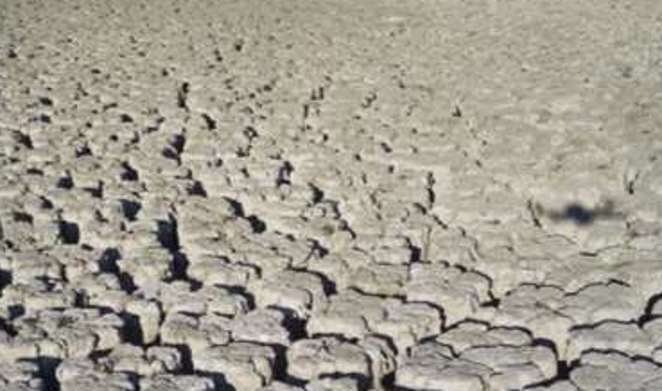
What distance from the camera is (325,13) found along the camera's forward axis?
29.3 ft

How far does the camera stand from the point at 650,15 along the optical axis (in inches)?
319

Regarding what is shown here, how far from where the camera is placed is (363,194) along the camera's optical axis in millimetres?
3696

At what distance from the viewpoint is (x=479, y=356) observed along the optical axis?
2407 millimetres

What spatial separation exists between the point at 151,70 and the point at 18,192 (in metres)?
2.71

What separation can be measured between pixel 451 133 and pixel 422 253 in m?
1.57

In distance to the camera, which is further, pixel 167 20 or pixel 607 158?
pixel 167 20

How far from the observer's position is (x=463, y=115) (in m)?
4.98

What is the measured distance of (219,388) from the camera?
2285 mm

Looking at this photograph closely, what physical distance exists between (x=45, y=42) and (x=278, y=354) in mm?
5644

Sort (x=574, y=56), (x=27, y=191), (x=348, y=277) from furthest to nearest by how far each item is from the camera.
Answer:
(x=574, y=56)
(x=27, y=191)
(x=348, y=277)

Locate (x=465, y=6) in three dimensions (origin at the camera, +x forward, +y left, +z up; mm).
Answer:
(9058, -1162, 1653)

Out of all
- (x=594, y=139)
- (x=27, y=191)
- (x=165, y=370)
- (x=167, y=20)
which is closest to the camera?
(x=165, y=370)

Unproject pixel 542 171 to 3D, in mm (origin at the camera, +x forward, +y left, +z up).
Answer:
(4035, -822, 90)

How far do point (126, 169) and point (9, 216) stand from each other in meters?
0.71

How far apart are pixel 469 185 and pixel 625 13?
504cm

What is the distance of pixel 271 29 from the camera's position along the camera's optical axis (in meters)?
8.07

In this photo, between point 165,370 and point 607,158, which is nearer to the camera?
point 165,370

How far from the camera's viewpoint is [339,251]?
3114mm

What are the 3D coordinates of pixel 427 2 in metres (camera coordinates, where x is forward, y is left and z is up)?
(9.41, -0.87, 1.76)

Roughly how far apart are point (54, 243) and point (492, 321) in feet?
4.78

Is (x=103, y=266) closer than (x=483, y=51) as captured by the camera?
Yes

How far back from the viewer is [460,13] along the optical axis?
340 inches
